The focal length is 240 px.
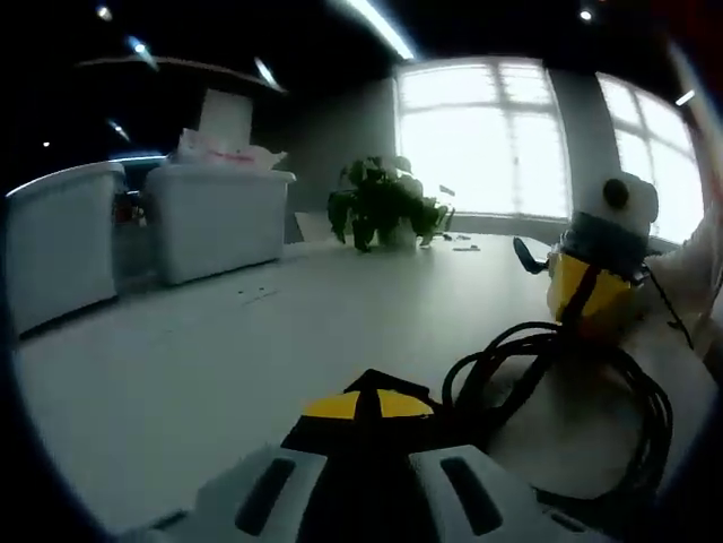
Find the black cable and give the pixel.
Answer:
(565,373)

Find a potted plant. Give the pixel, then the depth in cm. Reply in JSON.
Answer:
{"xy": [379, 204], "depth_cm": 71.8}

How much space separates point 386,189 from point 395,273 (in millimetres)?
377

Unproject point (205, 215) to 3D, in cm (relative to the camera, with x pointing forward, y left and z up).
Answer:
(40.4, 34.7, 12.8)

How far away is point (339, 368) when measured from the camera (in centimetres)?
15.8

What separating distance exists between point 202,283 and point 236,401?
1.288ft

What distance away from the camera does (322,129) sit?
2.593 m

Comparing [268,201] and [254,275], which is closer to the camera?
[254,275]

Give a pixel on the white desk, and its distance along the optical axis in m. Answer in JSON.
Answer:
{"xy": [226, 351], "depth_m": 0.170}

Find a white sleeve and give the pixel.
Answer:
[691,277]

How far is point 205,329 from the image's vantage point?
0.672 ft

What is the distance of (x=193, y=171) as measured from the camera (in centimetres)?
34.6

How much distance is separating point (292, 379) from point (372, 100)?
9.612 feet

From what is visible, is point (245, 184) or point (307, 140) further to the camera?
point (307, 140)

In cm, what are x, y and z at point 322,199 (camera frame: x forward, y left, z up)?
(279.8, 58.2, 94.0)

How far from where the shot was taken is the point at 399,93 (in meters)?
2.063

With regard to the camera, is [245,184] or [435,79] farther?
[435,79]

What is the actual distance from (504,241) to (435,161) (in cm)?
142.2

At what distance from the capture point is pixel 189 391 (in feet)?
0.367

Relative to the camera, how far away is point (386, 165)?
2.439 ft

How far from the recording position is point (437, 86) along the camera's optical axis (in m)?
1.840
